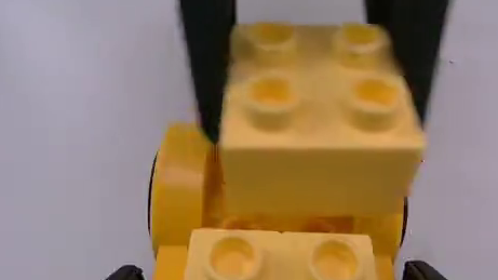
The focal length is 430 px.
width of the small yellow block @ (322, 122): 3 cm
